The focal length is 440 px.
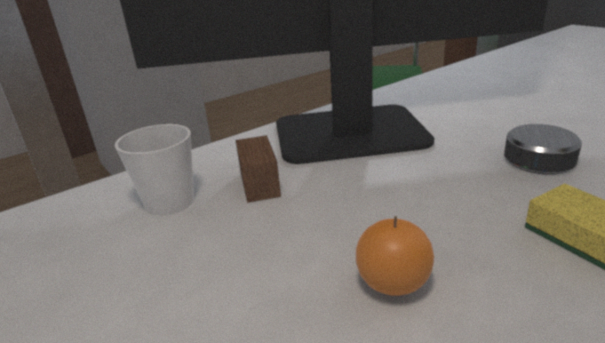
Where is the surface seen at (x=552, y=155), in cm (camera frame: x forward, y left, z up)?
(51.6, -29.4, 1.8)

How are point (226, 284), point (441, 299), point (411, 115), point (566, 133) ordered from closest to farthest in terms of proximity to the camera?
1. point (441, 299)
2. point (226, 284)
3. point (566, 133)
4. point (411, 115)

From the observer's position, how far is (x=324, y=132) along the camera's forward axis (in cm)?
67.0

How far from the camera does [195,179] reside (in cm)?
58.7

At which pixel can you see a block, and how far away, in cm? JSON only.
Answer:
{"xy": [258, 169], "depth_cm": 50.8}

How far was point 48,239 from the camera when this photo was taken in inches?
19.25

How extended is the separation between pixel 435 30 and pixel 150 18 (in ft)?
1.259

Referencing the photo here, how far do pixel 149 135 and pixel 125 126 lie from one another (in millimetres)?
1972

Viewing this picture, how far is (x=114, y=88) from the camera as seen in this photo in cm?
225.2

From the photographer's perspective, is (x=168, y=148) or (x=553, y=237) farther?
(x=168, y=148)

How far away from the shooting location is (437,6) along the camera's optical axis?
60.8cm

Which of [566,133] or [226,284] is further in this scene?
[566,133]

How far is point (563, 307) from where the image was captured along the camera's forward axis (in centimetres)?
34.7

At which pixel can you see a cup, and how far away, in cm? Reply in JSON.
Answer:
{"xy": [160, 168], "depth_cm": 47.8}

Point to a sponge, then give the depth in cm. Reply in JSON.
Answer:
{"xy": [589, 227], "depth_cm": 38.3}

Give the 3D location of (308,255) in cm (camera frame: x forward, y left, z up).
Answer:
(43.0, -0.6, -8.2)

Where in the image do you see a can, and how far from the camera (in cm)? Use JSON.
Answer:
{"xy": [542, 148], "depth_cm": 51.9}

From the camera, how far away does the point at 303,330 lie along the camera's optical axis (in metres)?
0.349

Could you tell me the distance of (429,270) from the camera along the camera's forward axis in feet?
1.160

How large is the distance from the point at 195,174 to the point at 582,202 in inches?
17.72

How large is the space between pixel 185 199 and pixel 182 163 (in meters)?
0.048
